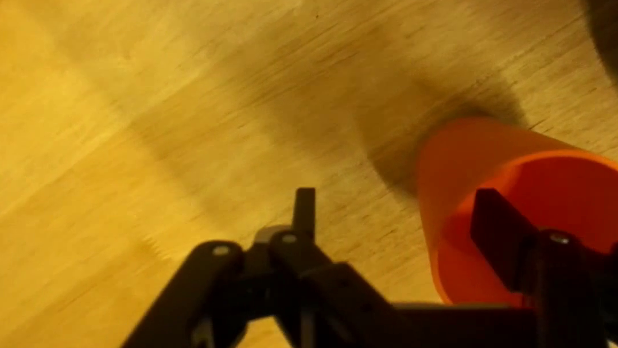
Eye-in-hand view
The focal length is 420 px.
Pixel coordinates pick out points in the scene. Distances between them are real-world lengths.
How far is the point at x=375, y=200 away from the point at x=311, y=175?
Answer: 3.8 cm
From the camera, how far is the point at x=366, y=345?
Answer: 7.5 cm
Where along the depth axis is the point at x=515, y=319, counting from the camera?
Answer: 9.2 cm
